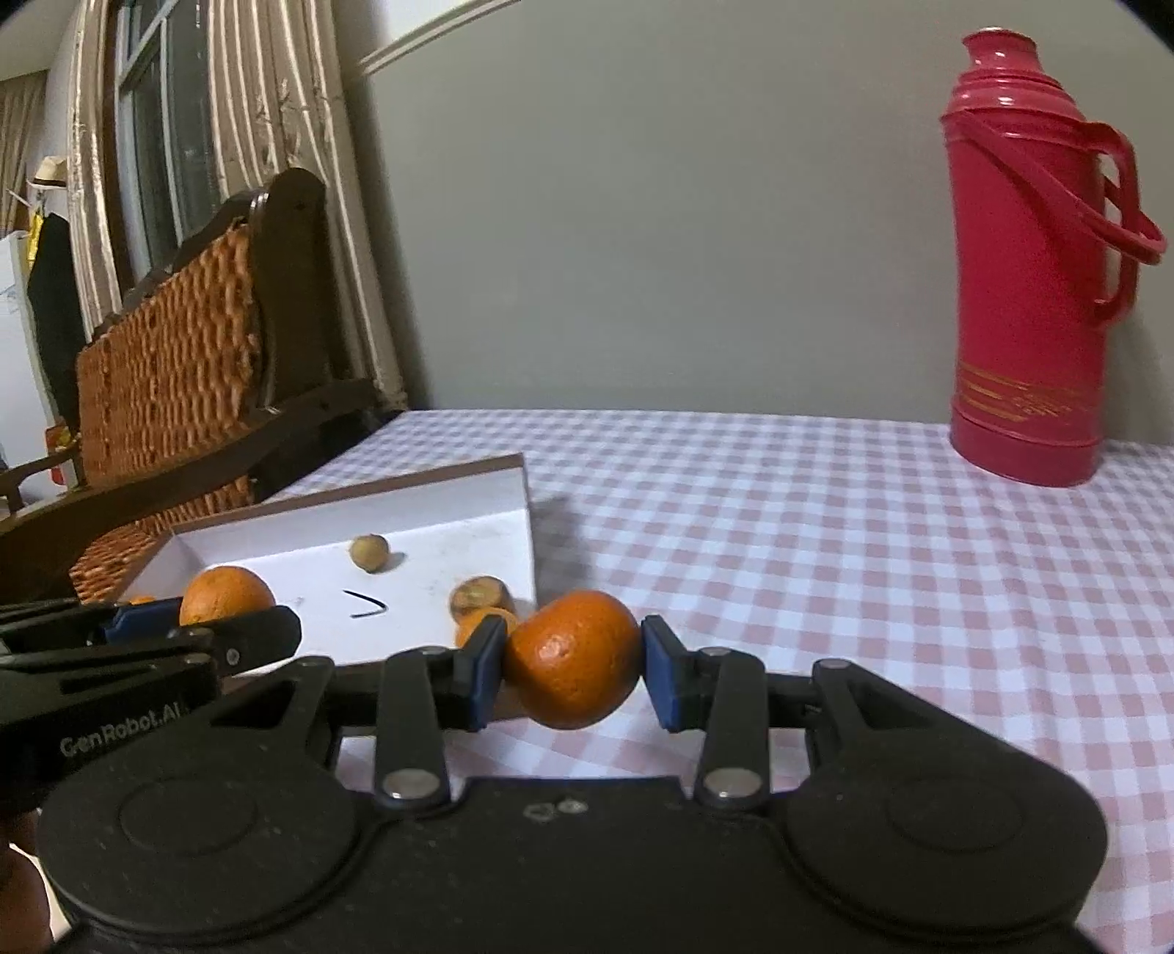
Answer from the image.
[request] If the gripper traveled in a straight line from the camera to each object, which trip would be longer, the small brownish-yellow fruit at (483, 591) or the orange at (572, 660)?
[reply] The small brownish-yellow fruit.
[request] Suppose scene points in front of the lens get negative z values. Which object's z is the maximum of the two, the small brownish-yellow fruit at (483, 591) or the orange at (572, 660)?
[reply] The orange.
